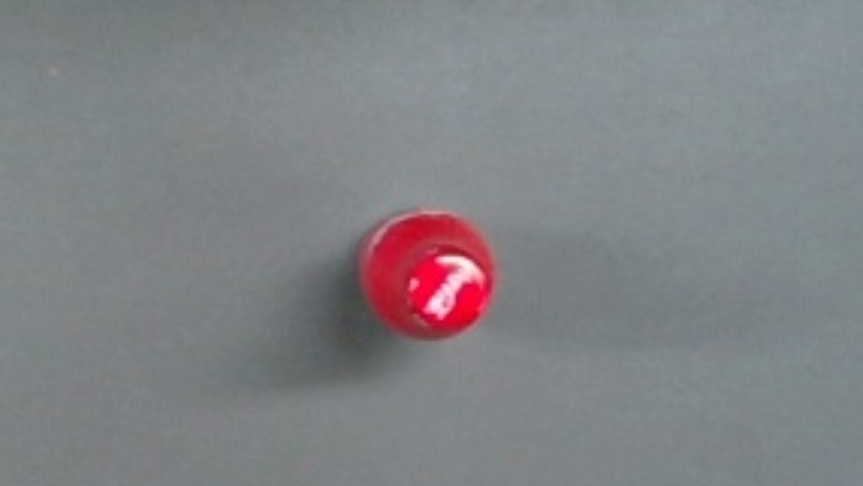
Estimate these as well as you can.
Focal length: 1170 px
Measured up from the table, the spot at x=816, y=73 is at 0 centimeters.
